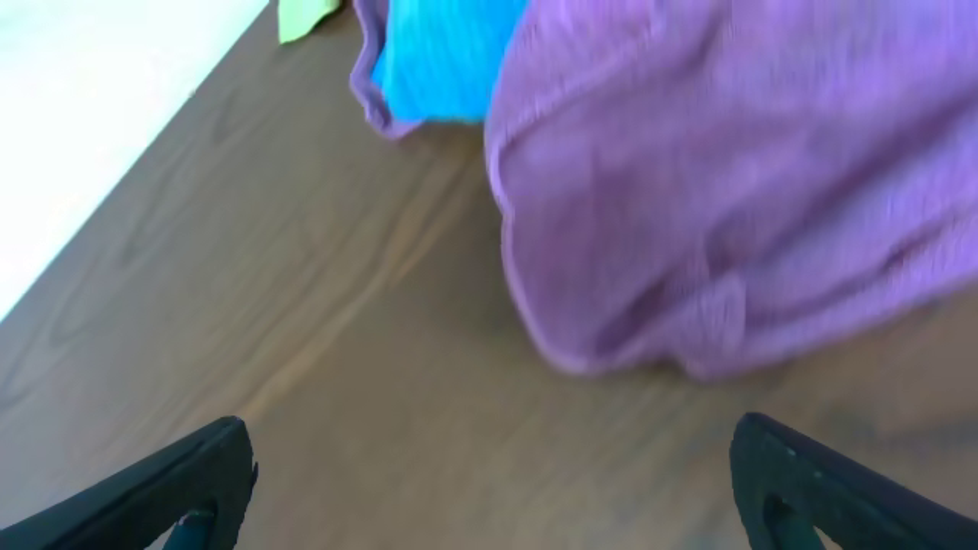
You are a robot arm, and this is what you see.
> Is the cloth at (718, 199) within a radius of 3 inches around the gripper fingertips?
Nope.
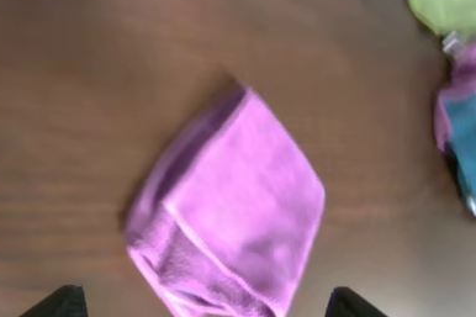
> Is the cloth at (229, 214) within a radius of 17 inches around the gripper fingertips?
Yep.
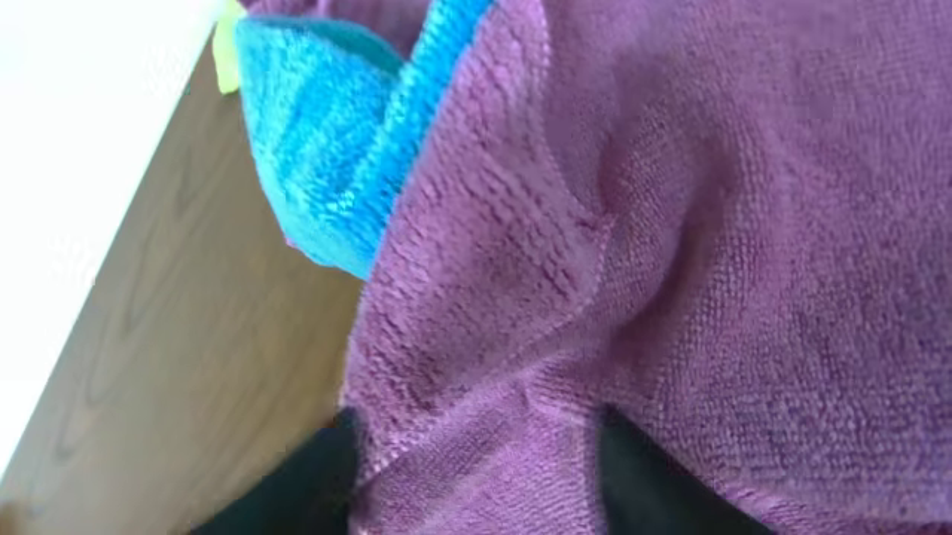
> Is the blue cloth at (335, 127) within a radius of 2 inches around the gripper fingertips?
Nope.
